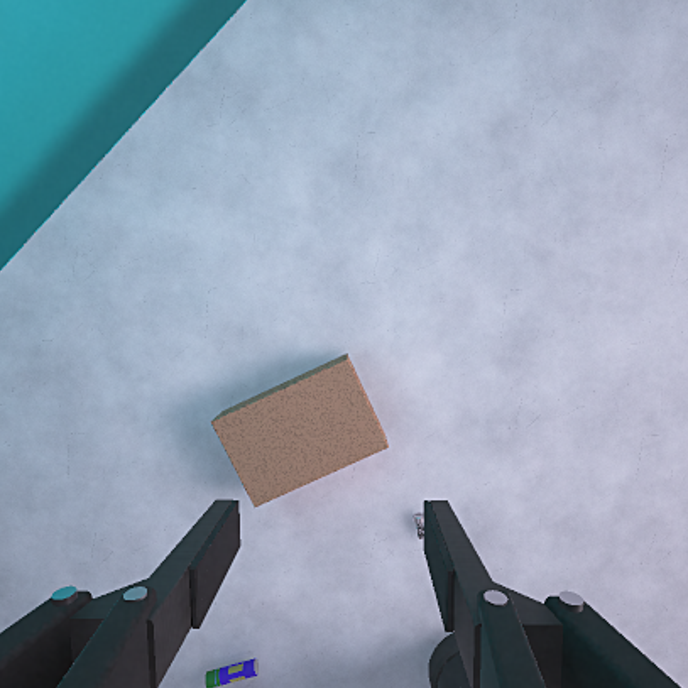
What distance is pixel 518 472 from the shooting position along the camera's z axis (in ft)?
1.38

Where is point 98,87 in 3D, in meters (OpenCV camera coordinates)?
(-0.234, -0.245, 0.434)

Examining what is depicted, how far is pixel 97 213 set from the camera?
39.8cm

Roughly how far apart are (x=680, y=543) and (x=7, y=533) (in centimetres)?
64.7

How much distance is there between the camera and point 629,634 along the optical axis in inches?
17.20

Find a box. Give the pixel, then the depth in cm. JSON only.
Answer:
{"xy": [300, 431], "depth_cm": 37.7}

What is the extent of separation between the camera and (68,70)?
1.291 ft

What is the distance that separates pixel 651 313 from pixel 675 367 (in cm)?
5.6

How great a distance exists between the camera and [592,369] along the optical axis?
41.1cm

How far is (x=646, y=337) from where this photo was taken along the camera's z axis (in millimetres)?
408

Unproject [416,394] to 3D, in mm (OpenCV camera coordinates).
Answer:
(67, 47, 414)

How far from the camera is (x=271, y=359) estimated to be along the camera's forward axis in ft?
1.35

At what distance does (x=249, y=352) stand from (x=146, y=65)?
315 mm

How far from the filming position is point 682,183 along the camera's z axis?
1.296 ft

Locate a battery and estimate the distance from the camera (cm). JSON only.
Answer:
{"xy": [232, 673], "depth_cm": 42.7}

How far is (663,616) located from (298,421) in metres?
0.41
